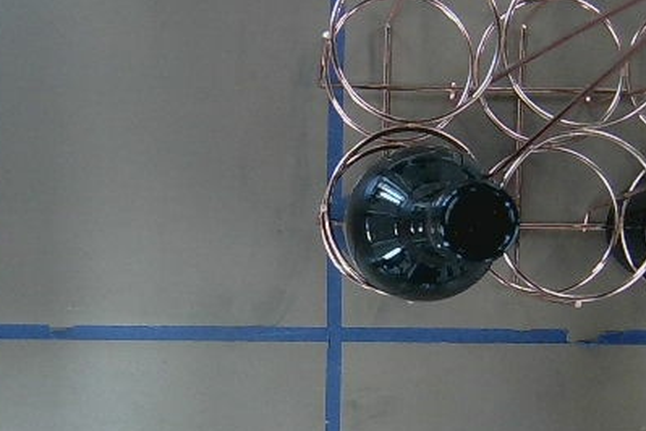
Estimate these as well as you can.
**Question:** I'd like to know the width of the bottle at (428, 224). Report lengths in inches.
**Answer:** about 2.7 inches

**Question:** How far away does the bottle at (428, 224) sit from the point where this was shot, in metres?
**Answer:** about 0.257 metres

